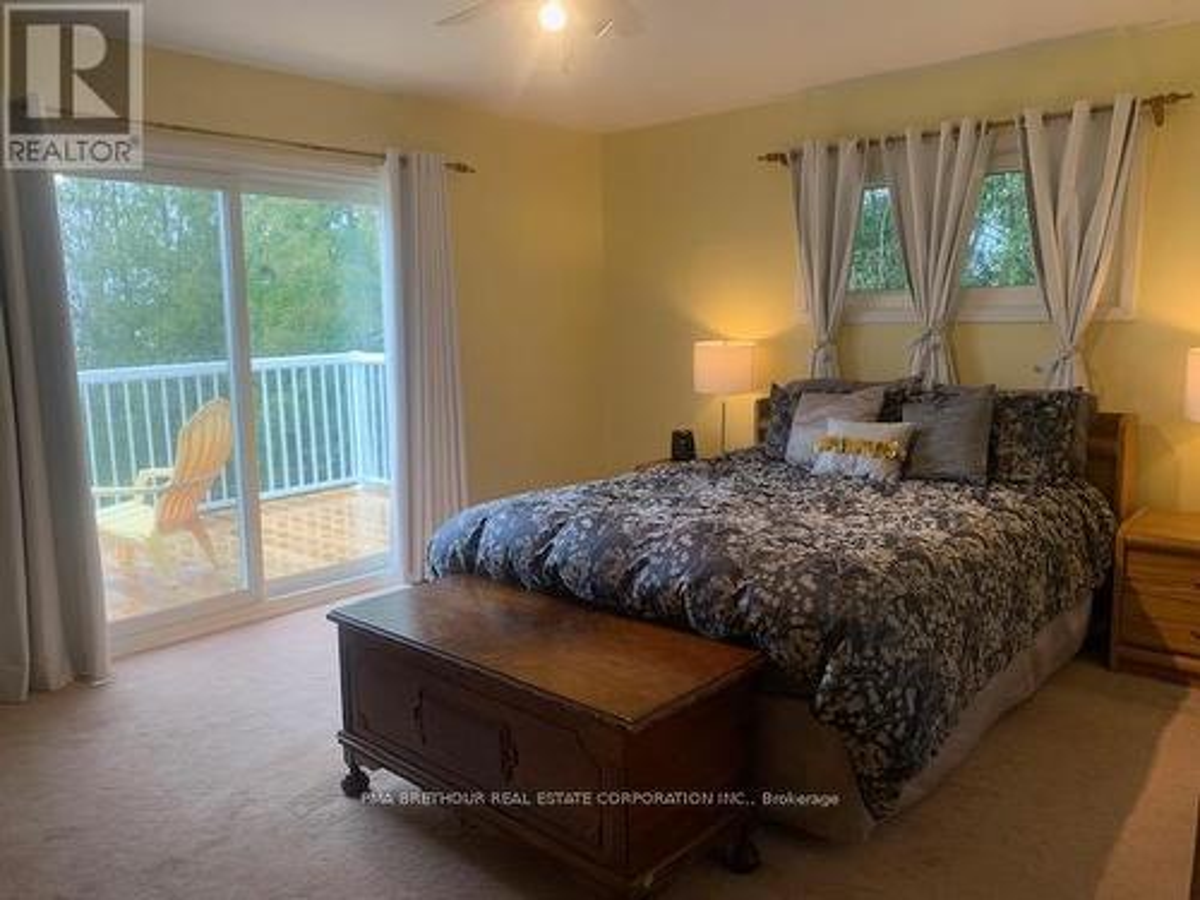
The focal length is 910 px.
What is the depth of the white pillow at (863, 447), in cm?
350.8
